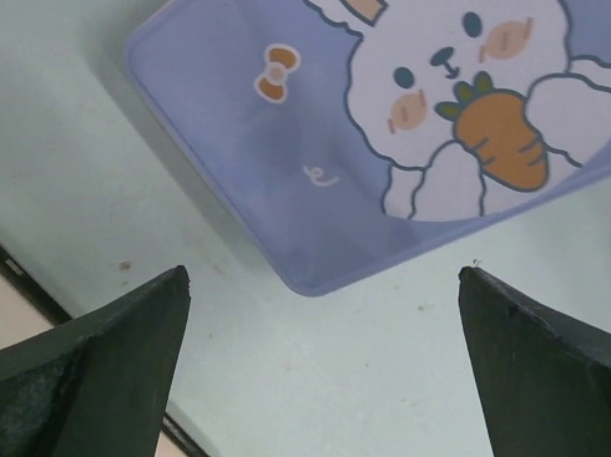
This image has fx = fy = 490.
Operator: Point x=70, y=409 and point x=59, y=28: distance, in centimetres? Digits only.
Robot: 14.0
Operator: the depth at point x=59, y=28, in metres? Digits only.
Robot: 0.171
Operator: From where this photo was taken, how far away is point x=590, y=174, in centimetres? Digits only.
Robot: 14.9
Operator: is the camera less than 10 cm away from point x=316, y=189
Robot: Nope
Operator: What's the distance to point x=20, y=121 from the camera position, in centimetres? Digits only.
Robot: 17.1
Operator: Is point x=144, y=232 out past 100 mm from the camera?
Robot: Yep
